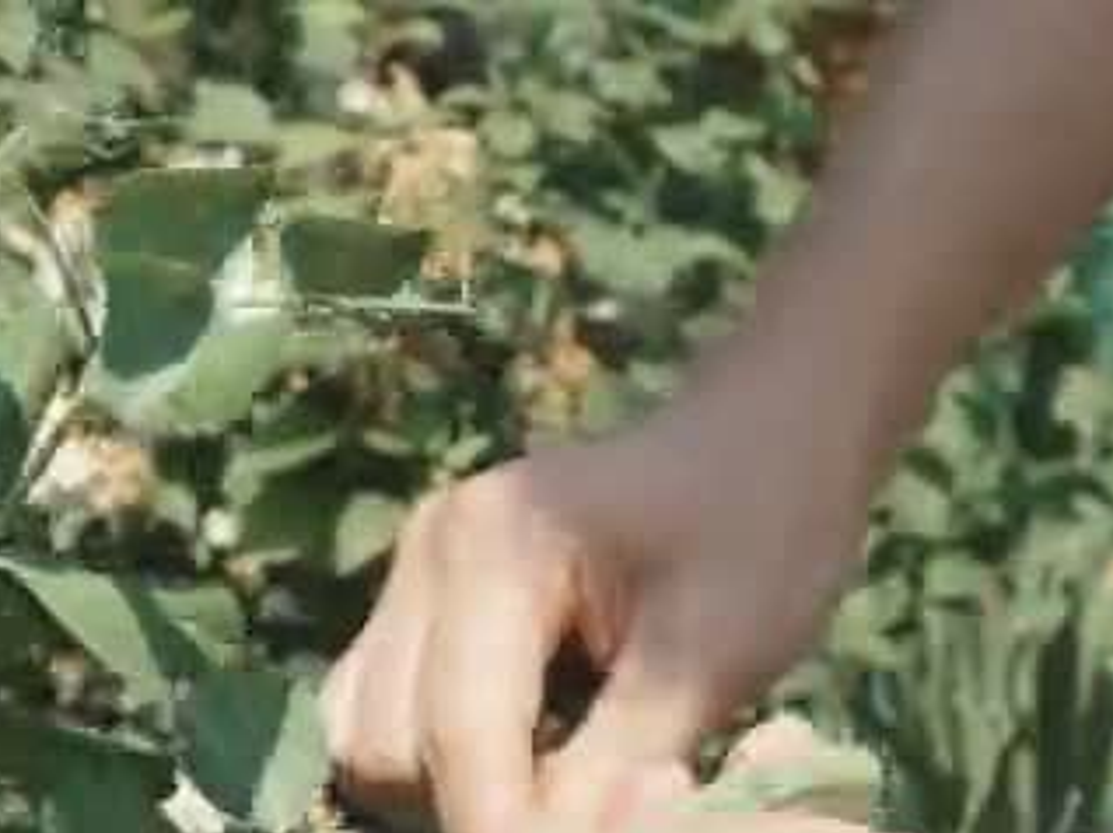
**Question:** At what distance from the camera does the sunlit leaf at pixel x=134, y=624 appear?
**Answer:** Somewhere near 0.959 m.

